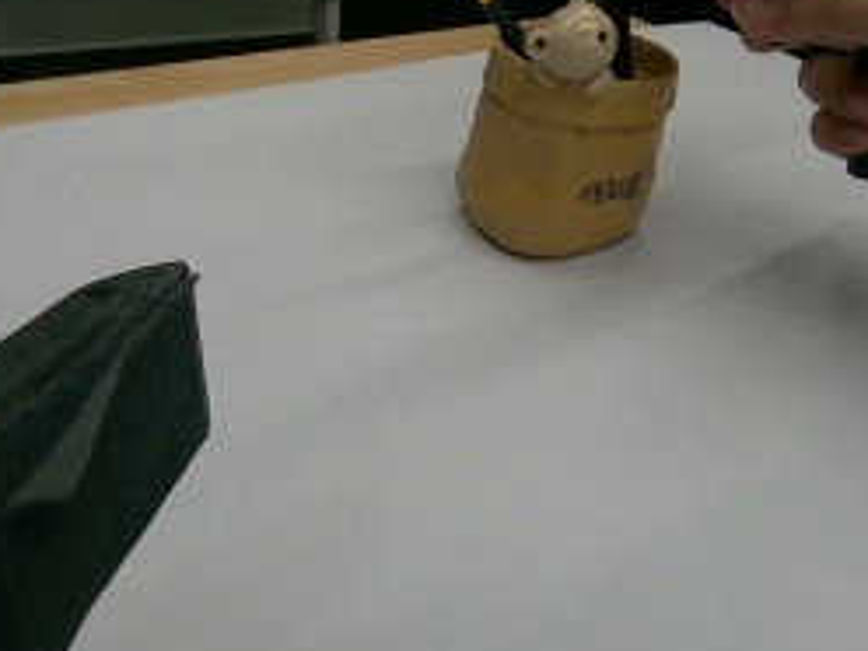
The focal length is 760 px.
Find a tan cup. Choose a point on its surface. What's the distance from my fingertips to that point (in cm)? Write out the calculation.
Where the fingertips would meet: pixel (563, 307), depth ≈ 11.4 cm
Tan cup: pixel (554, 176), depth ≈ 29.3 cm
Forward = object depth − fingertip depth = 29.3 − 11.4 = 17.9 cm
Right of the fingertips ≈ 1.2 cm
Down from the fingertips ≈ -3.8 cm
Total distance = √(forward² + right² + down²) = √(17.9² + 1.2² + (-3.8)²) = 18.3 cm
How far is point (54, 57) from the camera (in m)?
1.54
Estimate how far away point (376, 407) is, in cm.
23.6
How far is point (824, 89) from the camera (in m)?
0.29
